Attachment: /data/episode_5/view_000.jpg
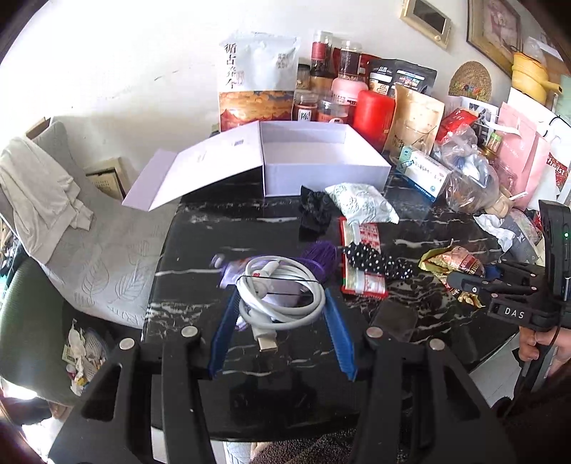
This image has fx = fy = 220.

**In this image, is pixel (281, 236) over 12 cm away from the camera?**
Yes

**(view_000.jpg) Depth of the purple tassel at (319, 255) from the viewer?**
27.3 cm

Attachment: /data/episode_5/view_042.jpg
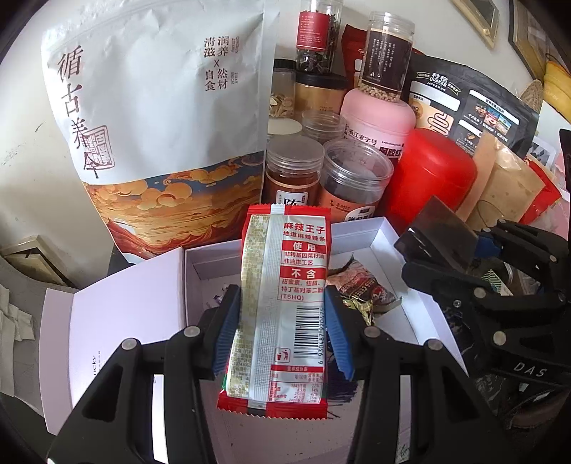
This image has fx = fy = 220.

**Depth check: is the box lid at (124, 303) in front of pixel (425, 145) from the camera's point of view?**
Yes

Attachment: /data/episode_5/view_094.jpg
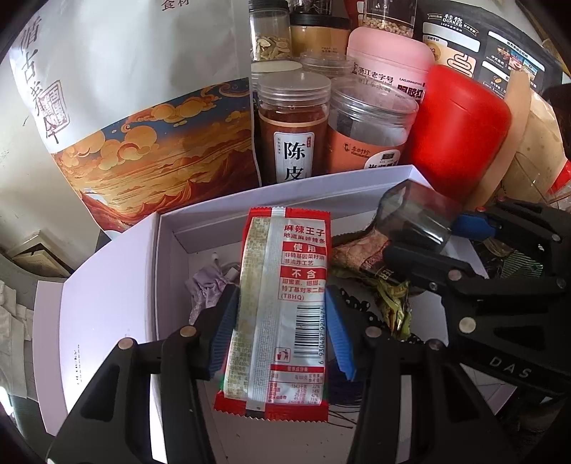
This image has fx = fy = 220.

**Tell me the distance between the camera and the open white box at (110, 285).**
12.5 cm

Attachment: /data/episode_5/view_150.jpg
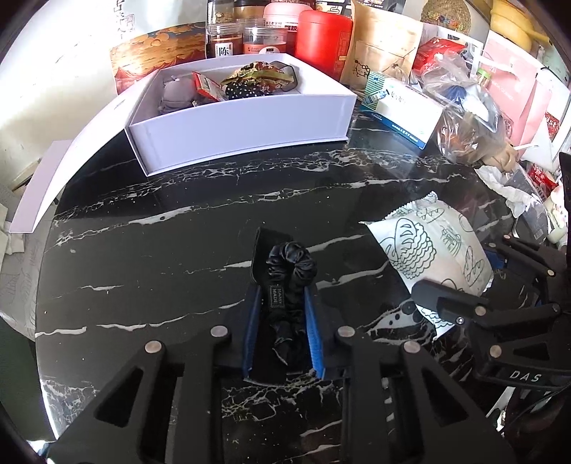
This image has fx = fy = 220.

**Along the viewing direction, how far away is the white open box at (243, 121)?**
18.1 cm

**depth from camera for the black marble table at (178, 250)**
14.6 cm

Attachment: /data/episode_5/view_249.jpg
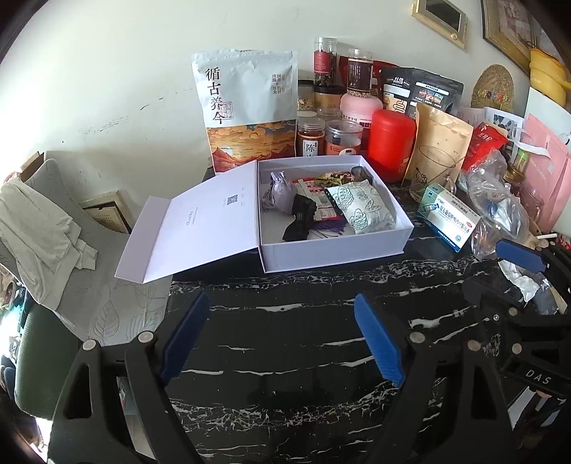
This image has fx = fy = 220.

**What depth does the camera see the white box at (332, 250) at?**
29.4 cm

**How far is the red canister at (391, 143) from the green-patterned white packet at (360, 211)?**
20.5 cm

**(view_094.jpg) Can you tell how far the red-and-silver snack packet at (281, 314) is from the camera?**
11.3 cm

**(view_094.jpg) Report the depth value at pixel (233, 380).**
9.3 cm

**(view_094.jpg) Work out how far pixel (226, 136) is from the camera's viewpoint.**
14.1 cm

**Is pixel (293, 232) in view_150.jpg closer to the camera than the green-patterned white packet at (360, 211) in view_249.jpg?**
Yes

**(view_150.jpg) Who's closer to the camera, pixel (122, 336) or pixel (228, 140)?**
Pixel (122, 336)

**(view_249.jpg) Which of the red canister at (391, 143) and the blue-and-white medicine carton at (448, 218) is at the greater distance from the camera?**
The red canister

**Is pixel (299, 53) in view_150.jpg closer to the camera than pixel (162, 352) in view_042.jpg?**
No

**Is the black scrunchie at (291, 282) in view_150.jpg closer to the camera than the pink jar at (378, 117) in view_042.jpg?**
Yes

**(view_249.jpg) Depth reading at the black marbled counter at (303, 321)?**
26.0 cm

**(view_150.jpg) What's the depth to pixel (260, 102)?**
16.9 cm

